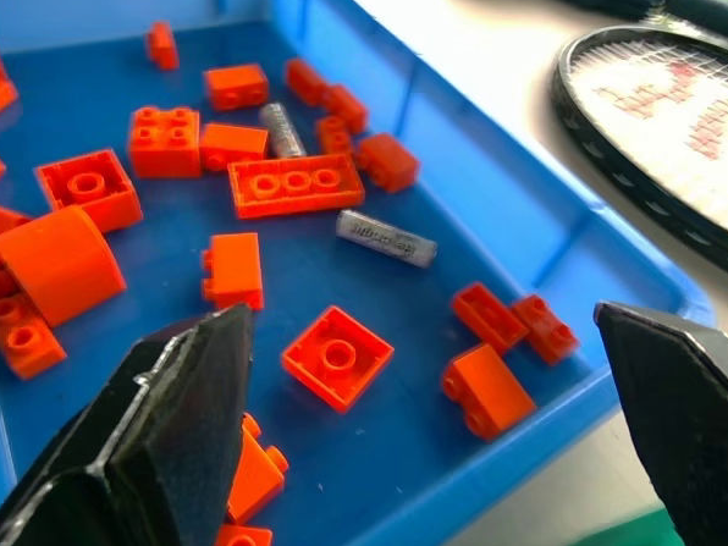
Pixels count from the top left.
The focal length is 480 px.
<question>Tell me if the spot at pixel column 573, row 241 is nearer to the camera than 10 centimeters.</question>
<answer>No.</answer>
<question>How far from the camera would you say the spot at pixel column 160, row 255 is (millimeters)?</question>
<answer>212 millimeters.</answer>
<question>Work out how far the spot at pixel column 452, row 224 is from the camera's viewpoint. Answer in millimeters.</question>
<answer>247 millimeters.</answer>
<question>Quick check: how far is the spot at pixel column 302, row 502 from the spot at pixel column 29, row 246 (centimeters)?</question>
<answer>13.2 centimeters.</answer>
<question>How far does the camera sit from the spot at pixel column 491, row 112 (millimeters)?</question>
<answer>217 millimeters.</answer>
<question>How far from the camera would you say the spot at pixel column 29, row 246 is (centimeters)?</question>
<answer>17.2 centimeters.</answer>
